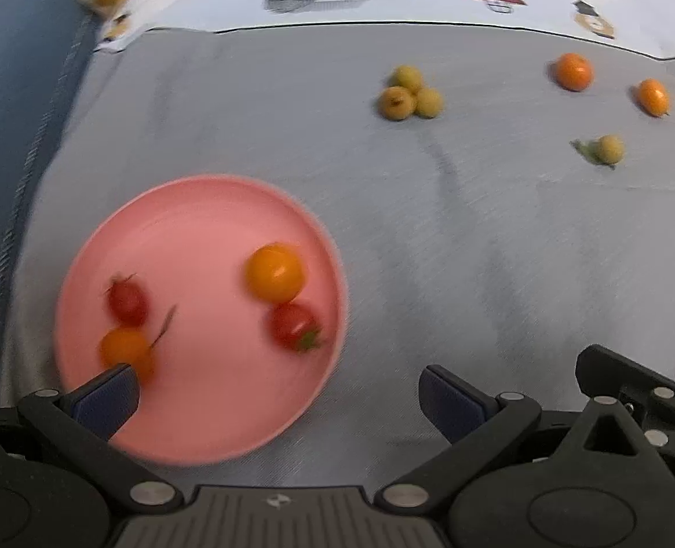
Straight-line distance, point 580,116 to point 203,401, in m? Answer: 0.403m
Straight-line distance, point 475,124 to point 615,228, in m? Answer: 0.148m
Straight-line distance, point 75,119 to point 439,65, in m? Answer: 0.361m
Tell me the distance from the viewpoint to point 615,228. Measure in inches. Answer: 11.7in
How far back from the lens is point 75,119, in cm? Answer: 34.9cm
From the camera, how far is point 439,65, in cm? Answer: 37.2cm
